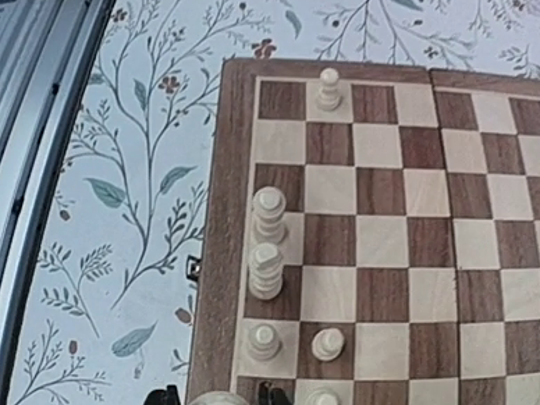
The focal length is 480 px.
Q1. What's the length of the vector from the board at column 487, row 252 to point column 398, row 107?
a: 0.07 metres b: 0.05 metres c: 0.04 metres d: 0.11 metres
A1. d

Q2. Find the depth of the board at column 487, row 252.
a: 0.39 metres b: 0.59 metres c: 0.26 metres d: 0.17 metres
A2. c

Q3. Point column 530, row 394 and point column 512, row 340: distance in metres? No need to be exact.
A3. 0.03 metres

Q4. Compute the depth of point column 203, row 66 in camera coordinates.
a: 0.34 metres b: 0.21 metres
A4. a

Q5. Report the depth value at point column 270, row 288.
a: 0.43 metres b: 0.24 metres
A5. b

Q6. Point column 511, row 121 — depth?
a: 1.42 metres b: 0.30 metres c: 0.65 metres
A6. b

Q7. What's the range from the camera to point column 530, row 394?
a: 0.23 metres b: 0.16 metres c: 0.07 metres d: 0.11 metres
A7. a

